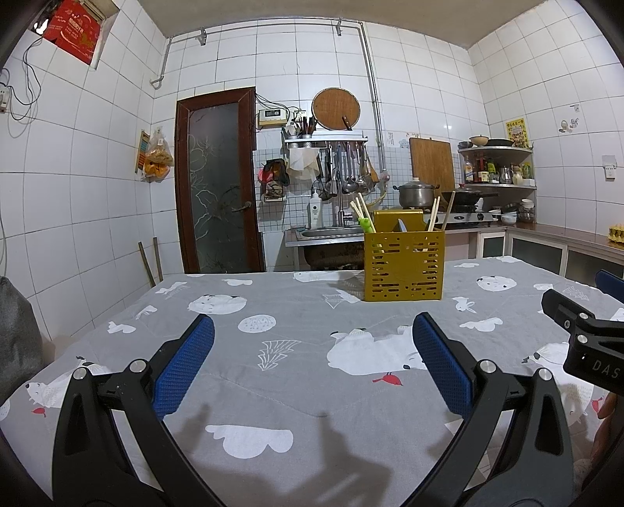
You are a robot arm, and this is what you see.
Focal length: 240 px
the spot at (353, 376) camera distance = 23.2 centimetres.
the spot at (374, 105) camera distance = 161.2 centimetres.
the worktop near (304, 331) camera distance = 33.8 centimetres.
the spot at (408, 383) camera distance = 20.8 centimetres.
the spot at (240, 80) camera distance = 147.0 centimetres.
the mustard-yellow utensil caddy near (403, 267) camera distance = 40.6 centimetres.
